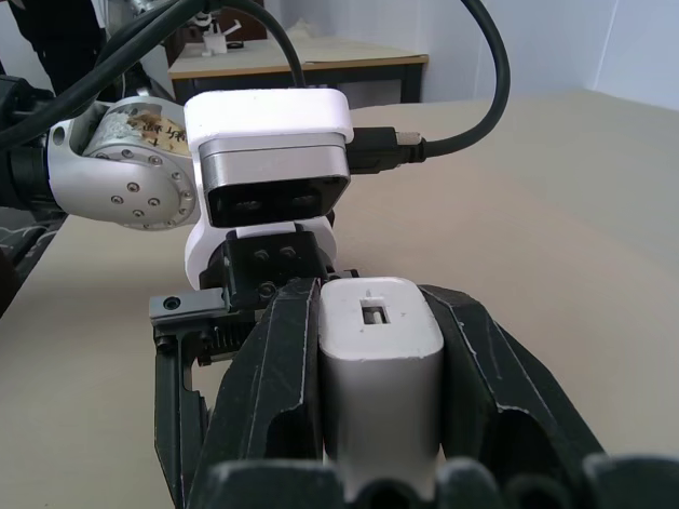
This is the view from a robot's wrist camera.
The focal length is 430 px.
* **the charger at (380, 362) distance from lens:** 7 cm
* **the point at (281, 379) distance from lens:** 6 cm
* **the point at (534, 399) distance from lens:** 6 cm
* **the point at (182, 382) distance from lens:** 13 cm
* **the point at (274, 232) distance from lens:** 17 cm
